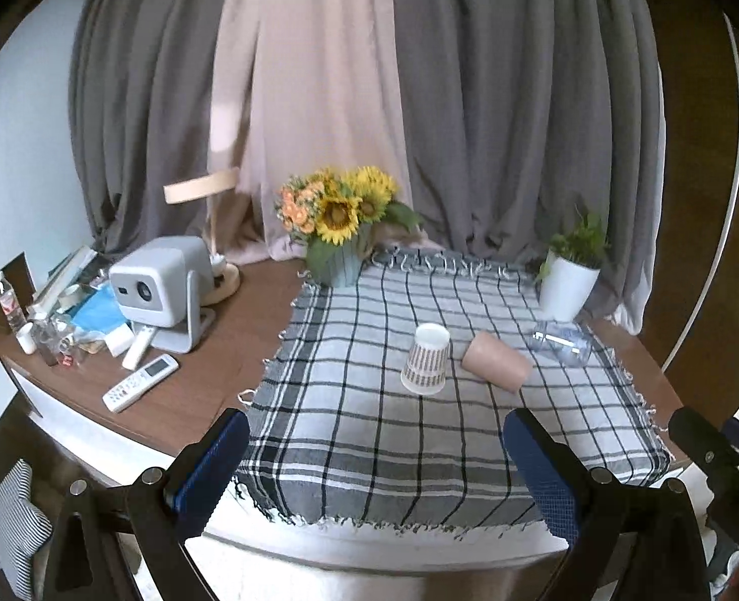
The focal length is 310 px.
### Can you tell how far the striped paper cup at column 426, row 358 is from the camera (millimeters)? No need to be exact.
427 mm.

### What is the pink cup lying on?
The pink cup is lying on the checked cloth.

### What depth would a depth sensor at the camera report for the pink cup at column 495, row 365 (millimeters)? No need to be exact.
447 mm.

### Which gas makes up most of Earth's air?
Nitrogen

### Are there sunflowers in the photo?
Yes, there are sunflowers in the photo.

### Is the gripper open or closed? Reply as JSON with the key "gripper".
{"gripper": "open"}

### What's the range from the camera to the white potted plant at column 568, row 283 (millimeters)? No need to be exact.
594 mm.

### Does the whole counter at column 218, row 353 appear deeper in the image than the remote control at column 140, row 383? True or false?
True.

